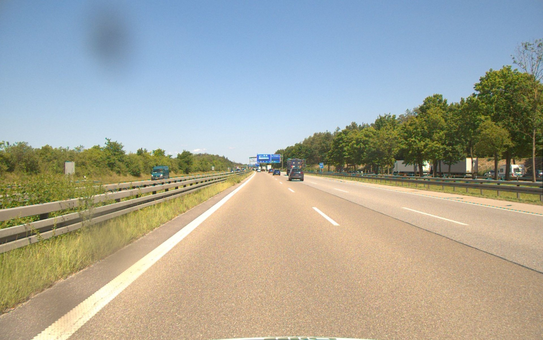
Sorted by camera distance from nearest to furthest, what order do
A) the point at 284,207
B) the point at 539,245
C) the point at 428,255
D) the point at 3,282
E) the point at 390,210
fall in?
the point at 3,282 → the point at 428,255 → the point at 539,245 → the point at 390,210 → the point at 284,207

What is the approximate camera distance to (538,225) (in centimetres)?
1231

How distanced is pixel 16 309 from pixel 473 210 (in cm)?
1539

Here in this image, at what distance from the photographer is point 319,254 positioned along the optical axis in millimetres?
8148

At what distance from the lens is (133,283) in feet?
19.6

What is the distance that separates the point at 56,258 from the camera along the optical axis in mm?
6392

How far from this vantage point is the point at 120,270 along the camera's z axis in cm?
679

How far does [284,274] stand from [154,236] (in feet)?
14.5

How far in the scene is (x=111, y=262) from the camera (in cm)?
738

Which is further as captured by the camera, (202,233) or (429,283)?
(202,233)

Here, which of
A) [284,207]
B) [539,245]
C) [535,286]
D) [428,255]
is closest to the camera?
[535,286]

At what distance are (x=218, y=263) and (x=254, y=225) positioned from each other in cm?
475

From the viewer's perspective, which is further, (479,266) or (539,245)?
(539,245)

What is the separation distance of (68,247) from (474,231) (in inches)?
361

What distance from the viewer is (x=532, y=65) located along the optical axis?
42948 millimetres

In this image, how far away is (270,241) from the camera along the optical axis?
376 inches

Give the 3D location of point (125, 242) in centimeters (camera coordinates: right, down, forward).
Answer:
(-294, 140, 895)

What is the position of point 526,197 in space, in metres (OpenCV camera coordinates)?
(12.78, 1.46, 23.33)

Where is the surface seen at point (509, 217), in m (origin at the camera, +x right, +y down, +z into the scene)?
(7.37, 1.50, 14.38)

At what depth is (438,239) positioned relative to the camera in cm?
990

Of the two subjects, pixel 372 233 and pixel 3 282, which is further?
pixel 372 233

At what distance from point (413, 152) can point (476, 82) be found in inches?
727

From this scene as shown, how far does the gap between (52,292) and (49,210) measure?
8.69 feet
